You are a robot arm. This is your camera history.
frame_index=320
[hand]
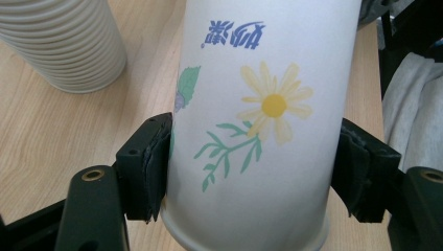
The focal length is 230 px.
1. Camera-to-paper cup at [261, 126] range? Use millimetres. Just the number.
63
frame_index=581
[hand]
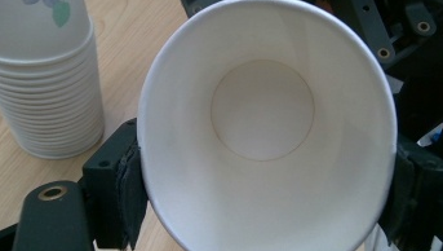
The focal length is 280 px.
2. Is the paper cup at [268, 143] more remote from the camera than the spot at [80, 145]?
no
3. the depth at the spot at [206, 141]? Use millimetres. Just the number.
106
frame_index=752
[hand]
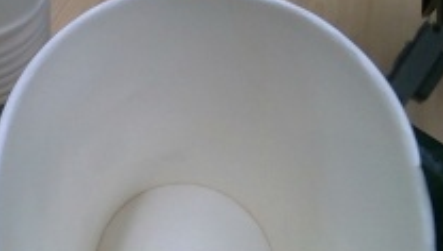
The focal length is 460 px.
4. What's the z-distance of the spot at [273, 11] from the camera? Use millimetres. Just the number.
86
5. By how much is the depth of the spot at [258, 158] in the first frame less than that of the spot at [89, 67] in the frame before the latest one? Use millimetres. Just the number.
127
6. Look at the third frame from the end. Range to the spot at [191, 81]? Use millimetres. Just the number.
69
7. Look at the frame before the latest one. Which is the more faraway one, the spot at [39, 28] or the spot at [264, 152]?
spot at [39, 28]
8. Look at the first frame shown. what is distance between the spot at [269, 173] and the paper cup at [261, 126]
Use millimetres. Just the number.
14
